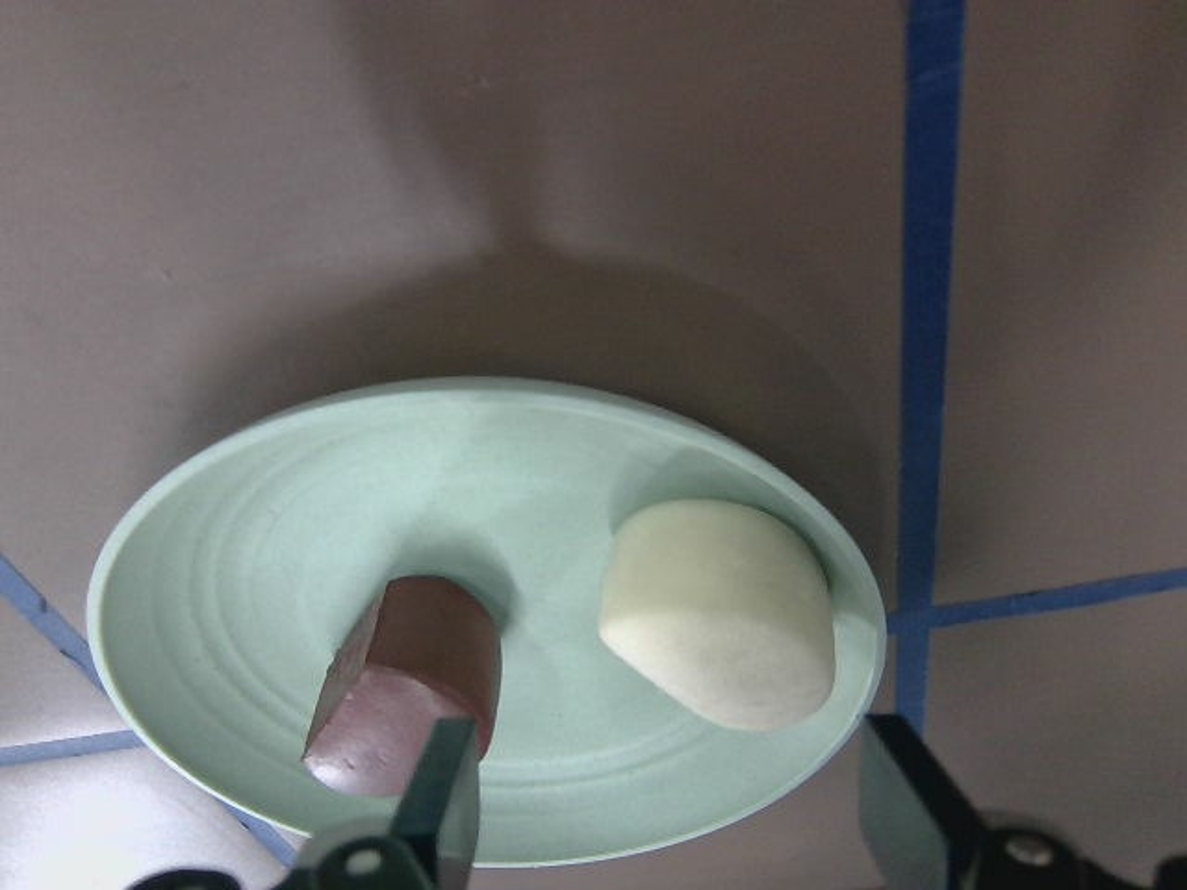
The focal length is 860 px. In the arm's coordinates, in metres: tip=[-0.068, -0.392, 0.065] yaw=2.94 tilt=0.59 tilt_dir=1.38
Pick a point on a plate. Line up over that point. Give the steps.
Plate: pixel (492, 483)
Where the gripper would land: (653, 607)
Gap right in the image ≈ -0.037 m
Gap up in the image ≈ 0.010 m
Image right, in the arm's axes = (cos(yaw), sin(yaw)) = (cos(2.94), sin(2.94)) = (-0.980, 0.200)
Image up, in the arm's axes = (-sin(yaw), cos(yaw)) = (-0.200, -0.980)
Move = gap right · image right + gap up · image up = -0.037 · (-0.980, 0.200) + 0.010 · (-0.200, -0.980) = (0.034, -0.017) m
Target = tip + move = (-0.068, -0.392) + (0.034, -0.017) = (-0.034, -0.409) m
Distance to move = √(0.034² + (-0.017)²) = 0.038 m
Lined up to begin with (within 0.02 m)? 0.038 ≥ 0.02, so no
